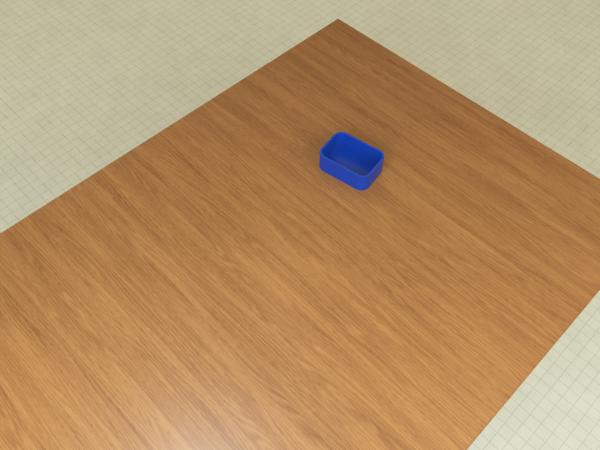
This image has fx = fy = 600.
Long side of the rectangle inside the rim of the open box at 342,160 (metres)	0.100
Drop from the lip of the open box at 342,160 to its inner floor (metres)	0.035
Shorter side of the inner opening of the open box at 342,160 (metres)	0.068
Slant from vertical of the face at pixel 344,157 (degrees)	90
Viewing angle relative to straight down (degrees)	35
